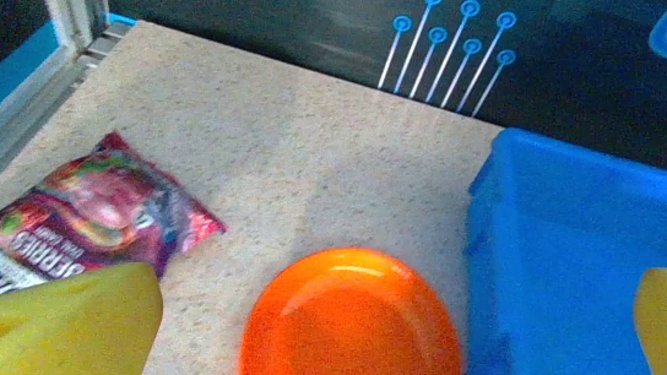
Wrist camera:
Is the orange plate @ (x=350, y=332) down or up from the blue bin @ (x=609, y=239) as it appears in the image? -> Down
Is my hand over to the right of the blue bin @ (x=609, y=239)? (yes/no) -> No
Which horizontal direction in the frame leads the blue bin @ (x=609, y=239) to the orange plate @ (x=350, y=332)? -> Left
